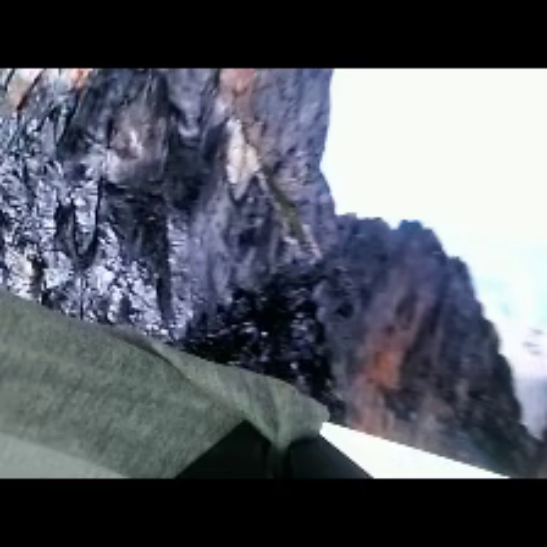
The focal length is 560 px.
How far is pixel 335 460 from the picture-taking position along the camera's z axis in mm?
151
